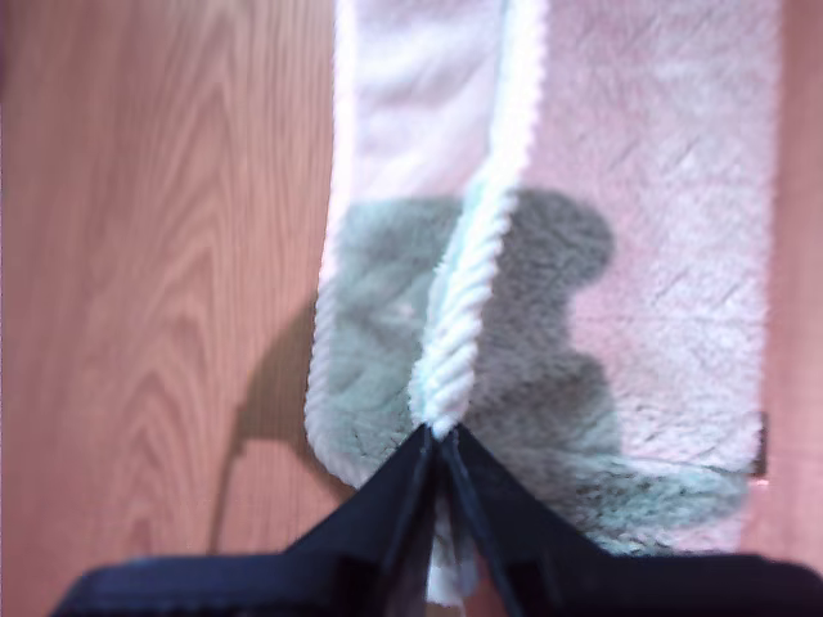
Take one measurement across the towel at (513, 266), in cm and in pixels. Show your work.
Physical size: about 15.5 cm
Opposite edges: (323, 256), (765, 280)
Apparent size = sqrt((765 - 323)^2 + (280 - 256)^2) = 443 px
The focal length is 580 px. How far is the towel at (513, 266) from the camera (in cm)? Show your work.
Depth = focal length * physical size / apparent size = 580 * 15.5 / 443 = 20.3 cm
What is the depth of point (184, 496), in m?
0.249
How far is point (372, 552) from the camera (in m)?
0.079
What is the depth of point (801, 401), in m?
0.182
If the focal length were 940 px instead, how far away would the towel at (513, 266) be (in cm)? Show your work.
Depth = focal length * physical size / apparent size = 940 * 15.5 / 443 = 32.9 cm
